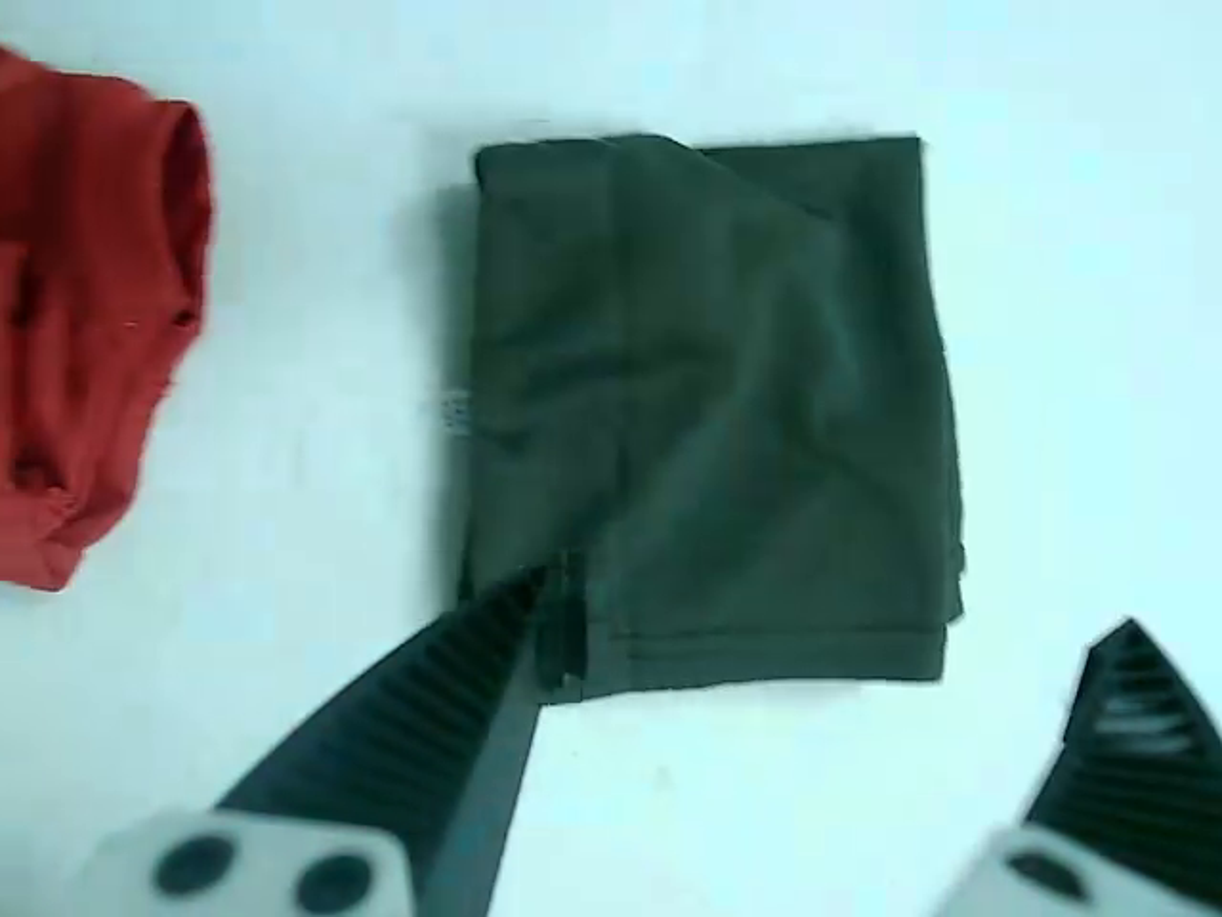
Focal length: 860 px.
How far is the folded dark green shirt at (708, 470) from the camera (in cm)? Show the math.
Real size ≈ 15.7 cm
Endpoints: (696, 150), (716, 683)
Size in the image = √((716 − 696)² + (683 − 150)²) = 533 px
Depth = focal length × real size ÷ size in the image = 860 × 15.7 ÷ 533 = 25.3 cm
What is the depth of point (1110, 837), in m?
0.079
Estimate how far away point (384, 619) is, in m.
0.253
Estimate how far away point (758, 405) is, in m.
0.263
